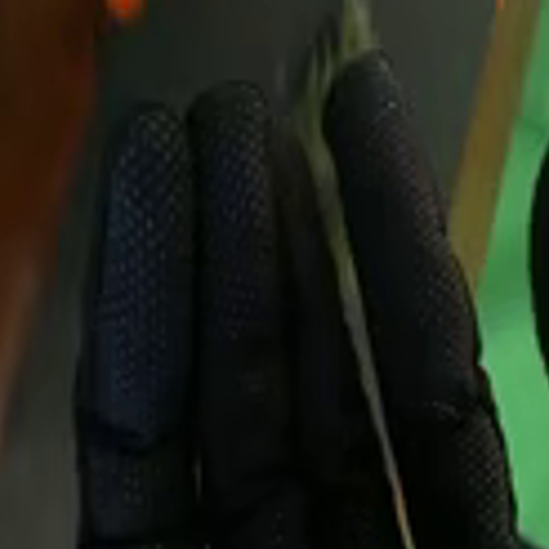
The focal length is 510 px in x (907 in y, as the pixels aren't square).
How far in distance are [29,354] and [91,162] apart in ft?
0.115

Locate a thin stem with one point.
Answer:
[363,332]

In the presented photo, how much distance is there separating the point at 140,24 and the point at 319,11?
8.9cm

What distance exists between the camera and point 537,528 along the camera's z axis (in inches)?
45.18

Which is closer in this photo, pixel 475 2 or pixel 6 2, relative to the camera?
pixel 6 2

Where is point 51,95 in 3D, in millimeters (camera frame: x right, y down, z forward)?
(-59, -27, 146)

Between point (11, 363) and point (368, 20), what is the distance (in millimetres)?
181

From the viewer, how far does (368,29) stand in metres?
0.257

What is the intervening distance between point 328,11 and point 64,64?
0.120 meters

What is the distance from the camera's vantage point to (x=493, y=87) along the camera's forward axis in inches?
17.31

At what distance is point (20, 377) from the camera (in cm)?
15.2

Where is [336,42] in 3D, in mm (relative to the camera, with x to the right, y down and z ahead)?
(30, -61, 238)

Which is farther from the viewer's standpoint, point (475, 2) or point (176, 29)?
point (475, 2)

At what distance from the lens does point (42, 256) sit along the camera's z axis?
151 millimetres

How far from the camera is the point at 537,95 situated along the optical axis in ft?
4.182

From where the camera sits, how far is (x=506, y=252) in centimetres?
131.9

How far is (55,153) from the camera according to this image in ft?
0.488
